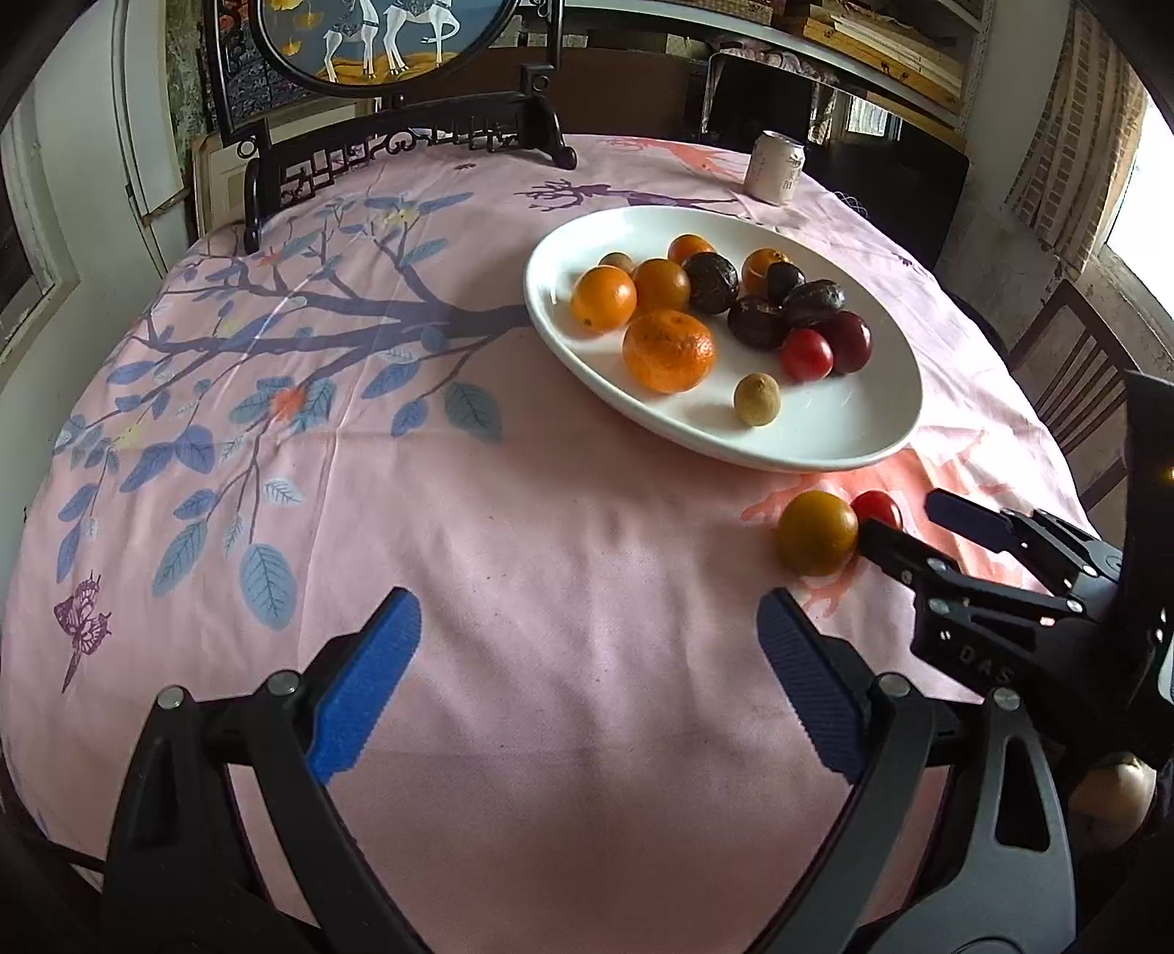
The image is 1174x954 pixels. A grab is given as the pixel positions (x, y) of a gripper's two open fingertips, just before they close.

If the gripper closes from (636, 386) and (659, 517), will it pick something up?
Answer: No

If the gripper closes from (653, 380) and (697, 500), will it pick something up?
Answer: No

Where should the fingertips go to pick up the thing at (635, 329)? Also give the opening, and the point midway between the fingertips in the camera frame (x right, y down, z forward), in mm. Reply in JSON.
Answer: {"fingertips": [[608, 363], [719, 378]], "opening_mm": 58, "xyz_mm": [39, -48, 221]}

